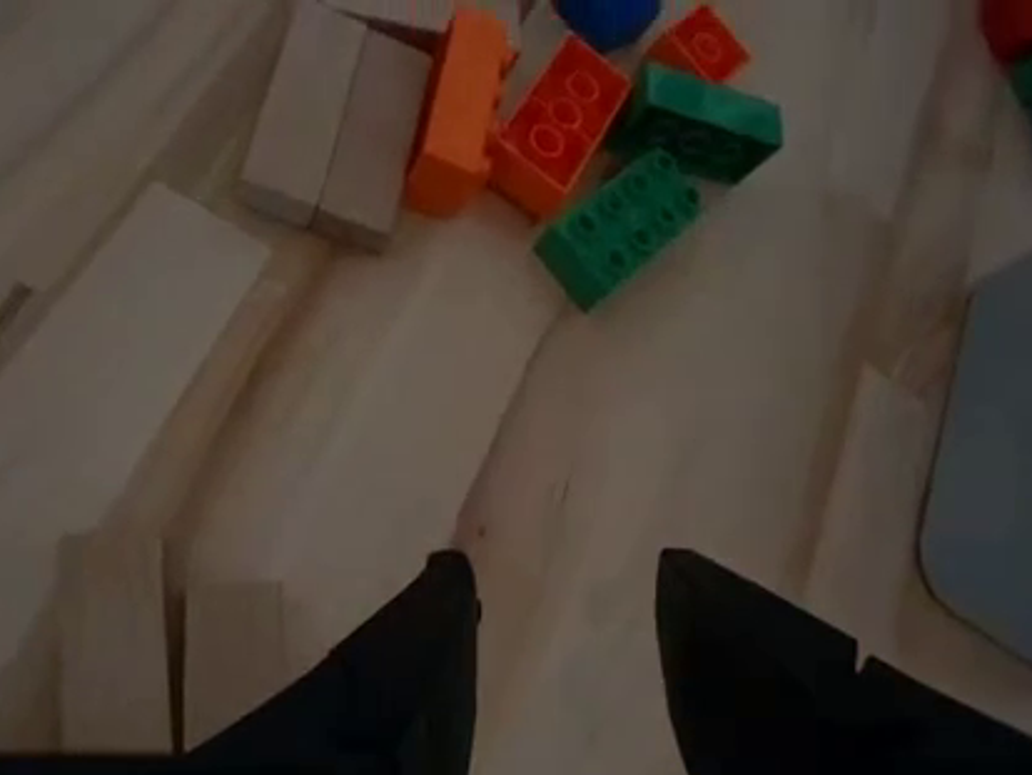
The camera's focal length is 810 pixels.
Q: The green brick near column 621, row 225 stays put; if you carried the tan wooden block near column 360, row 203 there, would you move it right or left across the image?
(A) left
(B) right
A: B
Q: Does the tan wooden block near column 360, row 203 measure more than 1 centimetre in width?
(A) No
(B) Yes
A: B
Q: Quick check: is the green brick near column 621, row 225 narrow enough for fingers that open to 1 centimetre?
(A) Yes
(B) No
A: B
